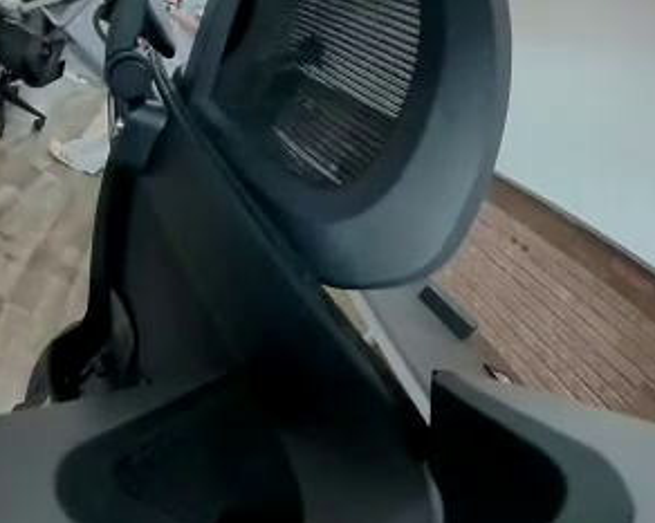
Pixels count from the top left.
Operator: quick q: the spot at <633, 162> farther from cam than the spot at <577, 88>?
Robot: No
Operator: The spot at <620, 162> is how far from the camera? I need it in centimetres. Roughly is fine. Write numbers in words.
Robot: One hundred thirteen centimetres
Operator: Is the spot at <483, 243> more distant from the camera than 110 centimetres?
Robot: Yes
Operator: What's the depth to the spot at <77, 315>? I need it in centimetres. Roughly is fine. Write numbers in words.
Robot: One hundred ten centimetres
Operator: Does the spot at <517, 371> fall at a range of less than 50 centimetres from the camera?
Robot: No
